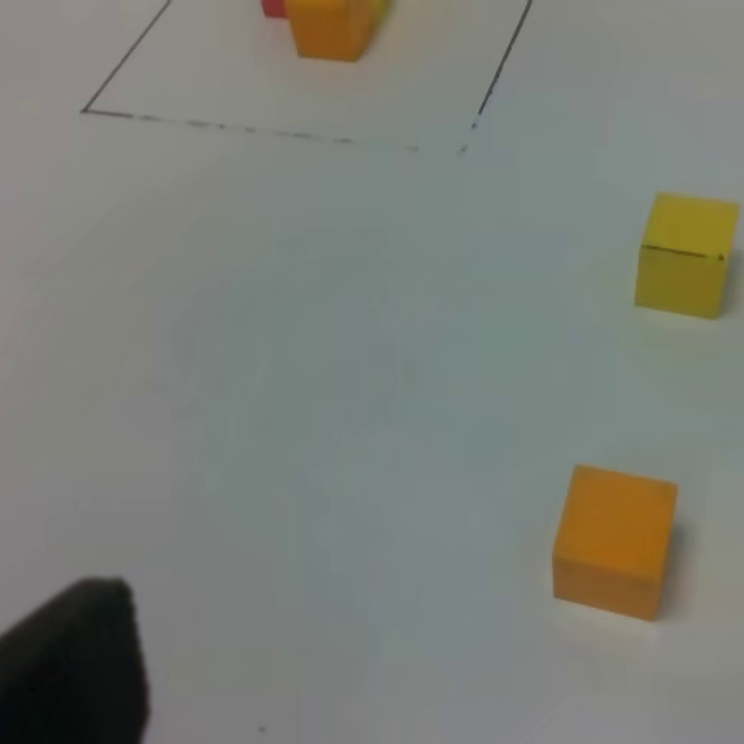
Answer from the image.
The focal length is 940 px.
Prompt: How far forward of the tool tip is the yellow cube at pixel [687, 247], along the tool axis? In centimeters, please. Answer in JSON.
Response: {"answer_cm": 32.1}

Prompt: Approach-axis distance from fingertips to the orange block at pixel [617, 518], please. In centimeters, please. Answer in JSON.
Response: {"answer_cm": 20.4}

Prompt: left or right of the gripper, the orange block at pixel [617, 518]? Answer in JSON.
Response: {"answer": "right"}

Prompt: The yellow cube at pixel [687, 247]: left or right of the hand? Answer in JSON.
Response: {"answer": "right"}

